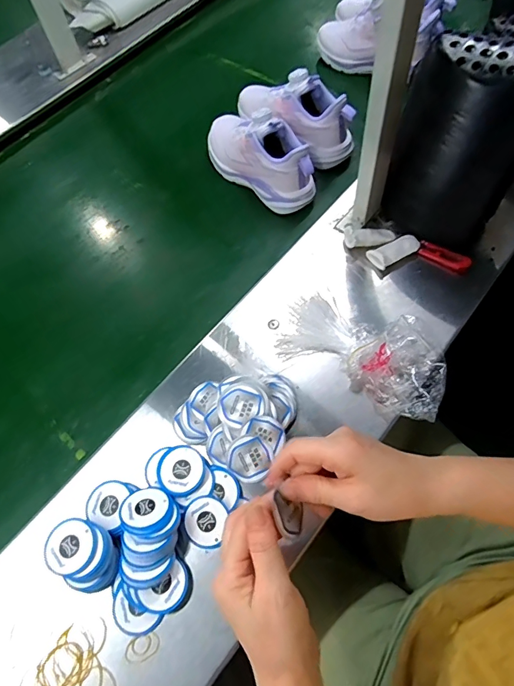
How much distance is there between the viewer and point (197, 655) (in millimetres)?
370

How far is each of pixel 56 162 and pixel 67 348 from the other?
1.202ft

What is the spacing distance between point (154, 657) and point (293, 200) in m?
0.56

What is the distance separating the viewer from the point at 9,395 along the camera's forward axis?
0.53 m

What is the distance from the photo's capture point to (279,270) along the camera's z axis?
1.866 ft

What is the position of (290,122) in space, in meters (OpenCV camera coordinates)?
(0.051, -0.338, 0.648)

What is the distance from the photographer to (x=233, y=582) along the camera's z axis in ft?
0.94

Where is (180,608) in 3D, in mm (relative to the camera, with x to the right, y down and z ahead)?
(-71, 247, 393)

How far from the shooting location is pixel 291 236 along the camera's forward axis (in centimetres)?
62.4

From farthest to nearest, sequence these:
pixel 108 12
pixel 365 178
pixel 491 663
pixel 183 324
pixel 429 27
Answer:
pixel 108 12, pixel 429 27, pixel 183 324, pixel 365 178, pixel 491 663

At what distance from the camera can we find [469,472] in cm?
32.7

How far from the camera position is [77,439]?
507 mm

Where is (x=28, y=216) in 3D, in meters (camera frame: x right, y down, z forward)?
(-0.367, -0.202, 0.677)

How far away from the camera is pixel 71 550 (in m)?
0.39

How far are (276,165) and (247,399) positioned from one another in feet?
1.08

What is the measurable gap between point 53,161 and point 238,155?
335 millimetres

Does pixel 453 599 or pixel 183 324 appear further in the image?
pixel 183 324

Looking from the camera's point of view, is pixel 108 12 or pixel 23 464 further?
pixel 108 12

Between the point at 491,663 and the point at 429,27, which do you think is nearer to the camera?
the point at 491,663

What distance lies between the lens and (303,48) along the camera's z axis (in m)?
0.81

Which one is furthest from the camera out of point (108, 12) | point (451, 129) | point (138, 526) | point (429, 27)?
point (108, 12)

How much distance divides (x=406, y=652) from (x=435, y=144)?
534 mm

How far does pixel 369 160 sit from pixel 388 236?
104mm
